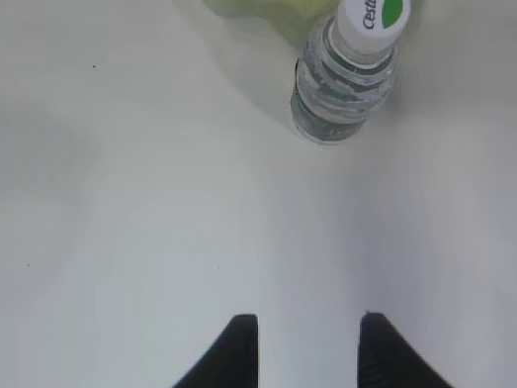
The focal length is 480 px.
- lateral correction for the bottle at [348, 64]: right
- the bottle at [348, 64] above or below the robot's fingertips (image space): above
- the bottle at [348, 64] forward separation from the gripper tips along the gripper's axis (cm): 16.9
